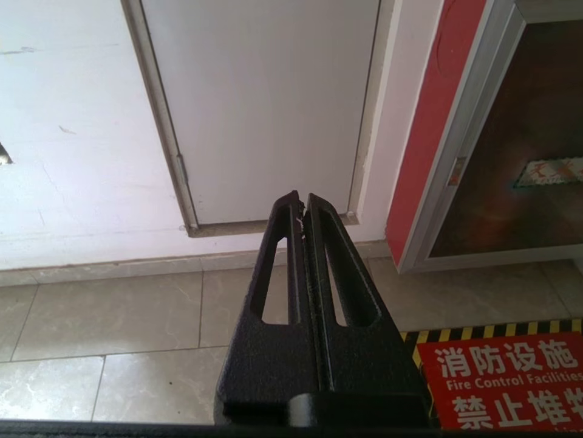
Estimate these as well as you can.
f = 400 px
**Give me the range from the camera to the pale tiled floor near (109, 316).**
52.2 in.

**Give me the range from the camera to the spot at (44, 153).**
40.4 in.

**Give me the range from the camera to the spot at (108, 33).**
32.5 in.

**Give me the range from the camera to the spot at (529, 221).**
44.8 in.

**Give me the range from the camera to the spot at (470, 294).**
54.0 in.

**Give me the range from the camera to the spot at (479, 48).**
29.0 in.

